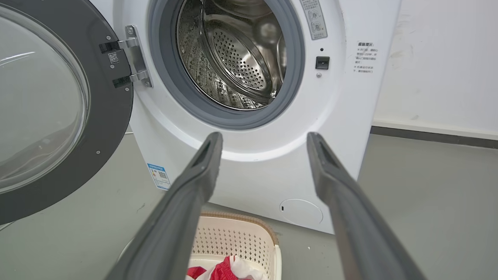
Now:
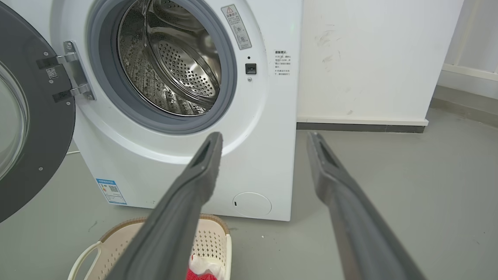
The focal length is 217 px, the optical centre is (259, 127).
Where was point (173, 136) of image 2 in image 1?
[225, 130]
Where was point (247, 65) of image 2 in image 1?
[318, 58]
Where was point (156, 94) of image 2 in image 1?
[208, 84]
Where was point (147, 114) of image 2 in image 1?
[200, 105]
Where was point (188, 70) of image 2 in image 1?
[240, 60]
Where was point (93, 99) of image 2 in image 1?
[150, 86]
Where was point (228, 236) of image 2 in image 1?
[277, 245]
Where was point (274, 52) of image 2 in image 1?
[357, 45]
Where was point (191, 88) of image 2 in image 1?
[242, 80]
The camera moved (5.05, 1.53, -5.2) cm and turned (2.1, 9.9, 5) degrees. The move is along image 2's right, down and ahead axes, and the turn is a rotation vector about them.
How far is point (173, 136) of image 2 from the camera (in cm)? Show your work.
Match in image 1: (225, 130)
Lens distortion: small
Without the rotation = (225, 130) rotated by (-2.1, -9.9, -5) degrees = (186, 143)
Shift in x = 186 - 173 = 13 px
Pixels from centre = 186 - 259 = -73 px
Depth = (focal length * move right - pixels from centre * move ahead) / shift = (217 * 5.05 - (-73) * (-5.2)) / 13 = (1095.85 - 379.6) / 13 = 716.25 / 13 = 55.1 cm
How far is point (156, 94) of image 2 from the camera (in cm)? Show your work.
Match in image 1: (208, 84)
Lens distortion: small
Without the rotation = (208, 84) rotated by (-2.1, -9.9, -5) degrees = (163, 96)
Shift in x = 163 - 156 = 7 px, too small to triangulate
Estimated depth ~ 75.8 cm
